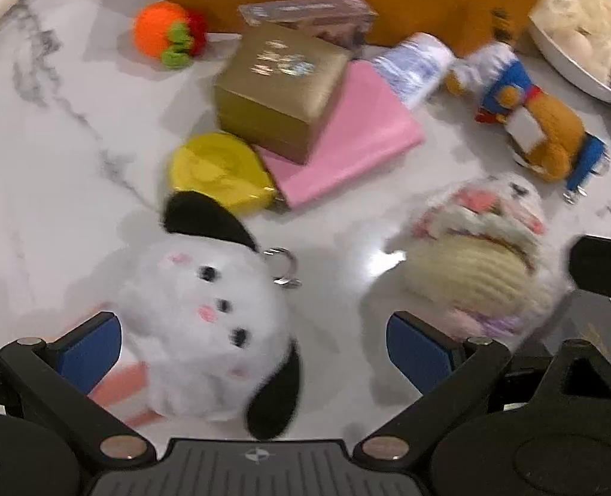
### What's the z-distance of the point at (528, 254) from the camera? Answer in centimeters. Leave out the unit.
19.7

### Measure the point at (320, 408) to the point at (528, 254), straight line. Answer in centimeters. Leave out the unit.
12.9

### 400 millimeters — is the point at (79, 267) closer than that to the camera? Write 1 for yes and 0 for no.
1

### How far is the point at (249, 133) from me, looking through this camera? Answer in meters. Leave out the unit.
0.243

